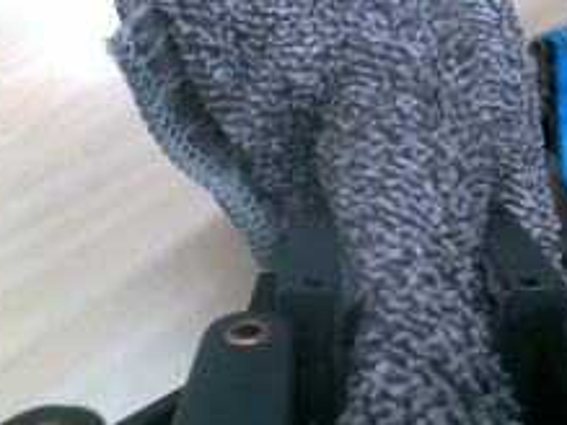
How far from the camera would you say the point at (x=524, y=343) is? Measure in millimeters. Number only.
Answer:
68
How much distance separates the camera from the bunched grey cloth located at (x=379, y=156)? Measure in millimeters. Number only.
Answer:
79
Pick the farther one: the point at (x=135, y=193) or the point at (x=467, y=79).
Answer:
point at (x=135, y=193)
